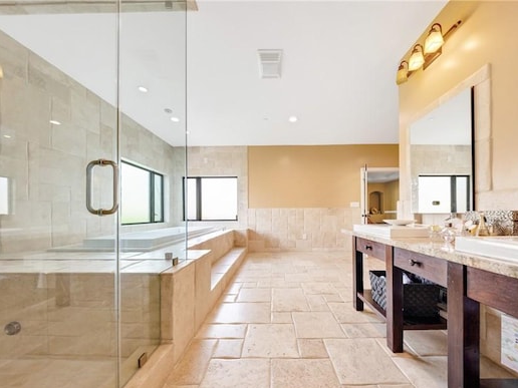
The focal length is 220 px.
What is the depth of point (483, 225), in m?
1.142
